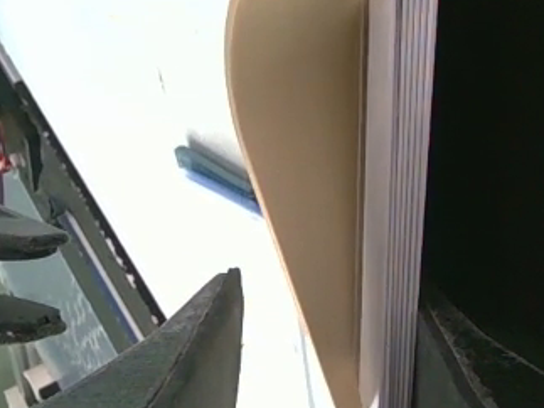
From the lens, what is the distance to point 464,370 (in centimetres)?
9.3

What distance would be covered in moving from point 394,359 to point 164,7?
187 millimetres

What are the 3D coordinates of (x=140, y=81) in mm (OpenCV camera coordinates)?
(-57, -54, 325)

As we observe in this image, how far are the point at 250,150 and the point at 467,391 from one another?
3.40 inches

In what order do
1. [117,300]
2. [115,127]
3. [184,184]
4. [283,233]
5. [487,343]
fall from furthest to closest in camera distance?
[117,300], [115,127], [184,184], [283,233], [487,343]

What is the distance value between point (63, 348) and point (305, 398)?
1.751 ft

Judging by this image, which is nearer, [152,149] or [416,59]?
[416,59]

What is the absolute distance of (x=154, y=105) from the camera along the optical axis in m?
0.322

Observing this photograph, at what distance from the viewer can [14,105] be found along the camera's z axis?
529 millimetres

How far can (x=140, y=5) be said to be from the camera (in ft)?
0.966

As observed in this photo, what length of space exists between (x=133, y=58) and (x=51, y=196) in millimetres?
255

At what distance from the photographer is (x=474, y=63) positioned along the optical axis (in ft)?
0.416

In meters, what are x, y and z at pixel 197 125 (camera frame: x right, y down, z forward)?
(-0.029, -0.031, 0.290)

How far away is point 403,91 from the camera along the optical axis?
12.5 cm

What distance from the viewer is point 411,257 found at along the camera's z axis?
0.423 feet

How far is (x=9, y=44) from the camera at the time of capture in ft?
1.666

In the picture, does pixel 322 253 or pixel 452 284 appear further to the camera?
pixel 322 253

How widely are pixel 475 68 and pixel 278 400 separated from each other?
231 millimetres

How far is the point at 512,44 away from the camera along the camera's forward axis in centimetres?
11.9

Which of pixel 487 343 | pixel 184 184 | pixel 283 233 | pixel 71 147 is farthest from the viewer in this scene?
pixel 71 147

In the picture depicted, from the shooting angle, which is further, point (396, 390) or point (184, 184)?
point (184, 184)

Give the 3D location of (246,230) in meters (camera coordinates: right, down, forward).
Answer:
(-0.009, 0.010, 0.284)
